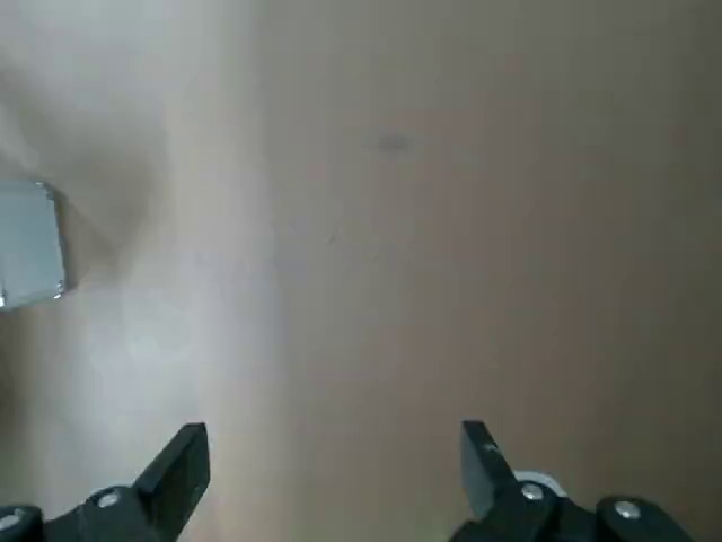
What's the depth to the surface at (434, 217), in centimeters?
60.4 centimeters
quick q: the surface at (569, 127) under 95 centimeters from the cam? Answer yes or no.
Yes
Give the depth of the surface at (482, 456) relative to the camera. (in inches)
4.7 inches
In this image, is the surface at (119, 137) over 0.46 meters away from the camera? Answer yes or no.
Yes
